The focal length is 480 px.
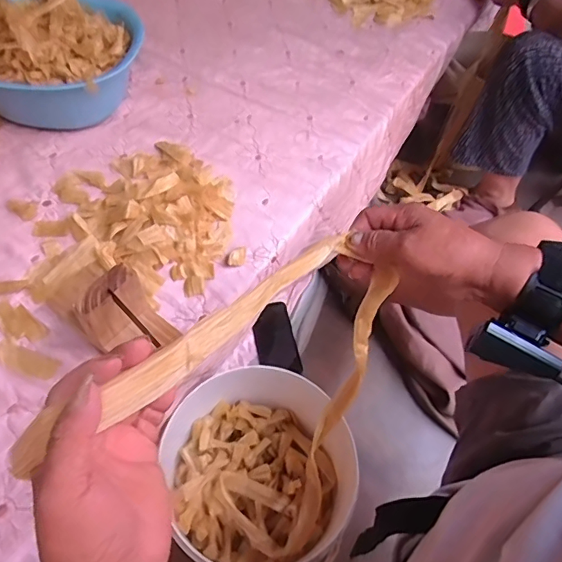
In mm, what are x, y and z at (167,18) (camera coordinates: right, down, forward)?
(-220, -507, 911)

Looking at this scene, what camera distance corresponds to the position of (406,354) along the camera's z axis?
90.7 centimetres

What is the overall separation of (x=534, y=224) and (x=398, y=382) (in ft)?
1.519

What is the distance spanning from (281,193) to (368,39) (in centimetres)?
44.1

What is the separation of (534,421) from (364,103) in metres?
0.570

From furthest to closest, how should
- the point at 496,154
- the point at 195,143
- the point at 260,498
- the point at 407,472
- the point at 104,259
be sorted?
the point at 496,154 → the point at 407,472 → the point at 195,143 → the point at 260,498 → the point at 104,259

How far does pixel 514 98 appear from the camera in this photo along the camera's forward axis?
835 millimetres

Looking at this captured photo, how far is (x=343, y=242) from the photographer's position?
438 millimetres

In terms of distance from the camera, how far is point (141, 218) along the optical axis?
1.987 feet

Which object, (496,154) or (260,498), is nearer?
(260,498)

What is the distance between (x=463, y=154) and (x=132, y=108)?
67.1 cm

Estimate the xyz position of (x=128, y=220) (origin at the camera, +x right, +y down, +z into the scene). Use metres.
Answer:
(-0.197, -0.077, 0.608)

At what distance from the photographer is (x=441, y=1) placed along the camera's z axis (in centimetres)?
101.6

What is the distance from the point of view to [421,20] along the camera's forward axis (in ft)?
3.158

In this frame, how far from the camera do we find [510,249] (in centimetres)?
38.9

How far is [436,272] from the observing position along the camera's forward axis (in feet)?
1.296

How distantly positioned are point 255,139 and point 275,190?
11.5cm

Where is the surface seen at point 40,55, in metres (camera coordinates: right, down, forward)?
(-0.334, -0.313, 0.650)

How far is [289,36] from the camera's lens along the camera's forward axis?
92.3 centimetres

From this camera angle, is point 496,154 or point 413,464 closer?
point 413,464

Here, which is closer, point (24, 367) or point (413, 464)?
point (24, 367)

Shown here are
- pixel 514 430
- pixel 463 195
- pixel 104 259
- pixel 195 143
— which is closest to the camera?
pixel 514 430

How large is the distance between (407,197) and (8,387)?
89.0cm
